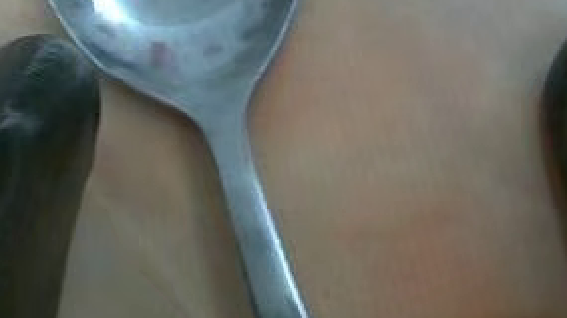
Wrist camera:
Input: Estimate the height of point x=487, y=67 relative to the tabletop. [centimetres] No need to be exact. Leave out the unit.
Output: 0
